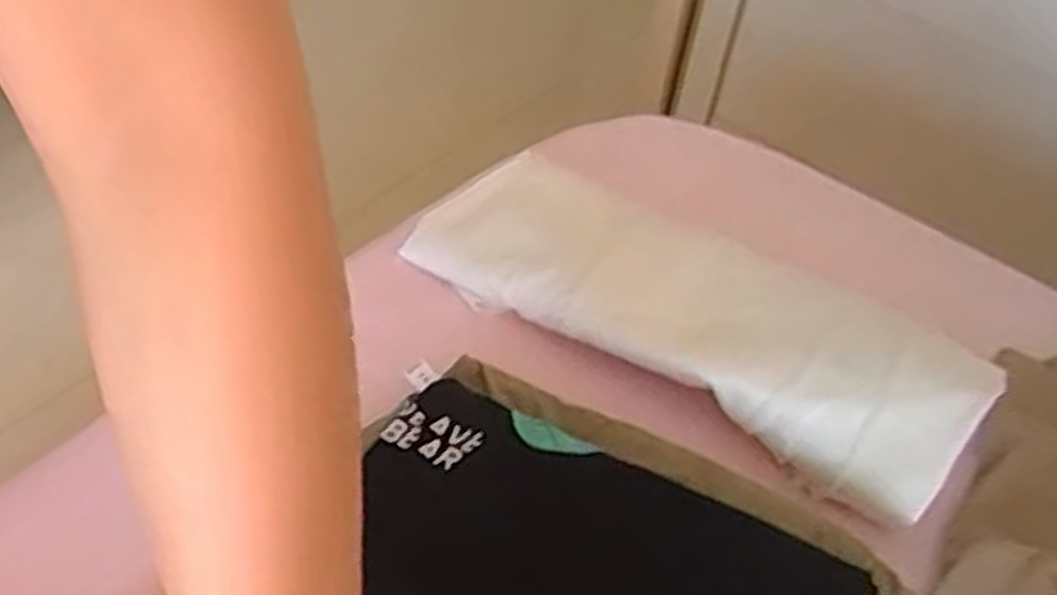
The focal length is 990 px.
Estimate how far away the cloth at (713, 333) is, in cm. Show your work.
Edge pixels: (439, 203), (957, 462)
Physical span ~ 35.0 cm
Apparent span = sqrt((957 - 439)**2 + (462 - 203)**2) = 579 px
Depth = focal length * physical span / apparent span = 990 * 35.0 / 579 = 59.8 cm
